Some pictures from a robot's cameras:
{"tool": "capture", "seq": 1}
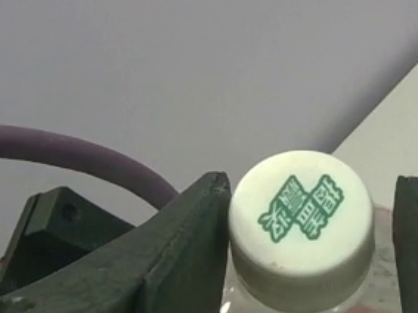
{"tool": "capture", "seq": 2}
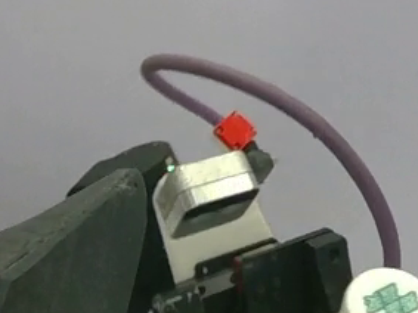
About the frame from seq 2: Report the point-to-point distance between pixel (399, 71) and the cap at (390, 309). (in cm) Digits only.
56.7
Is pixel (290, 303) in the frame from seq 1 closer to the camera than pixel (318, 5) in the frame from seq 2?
Yes
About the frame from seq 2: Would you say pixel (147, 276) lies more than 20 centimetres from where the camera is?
Yes
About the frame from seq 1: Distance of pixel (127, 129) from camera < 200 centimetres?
Yes
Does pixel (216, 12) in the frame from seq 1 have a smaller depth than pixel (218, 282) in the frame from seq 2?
No
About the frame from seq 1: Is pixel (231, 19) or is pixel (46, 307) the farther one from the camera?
pixel (231, 19)
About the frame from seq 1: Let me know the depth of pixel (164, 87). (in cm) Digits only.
70.2
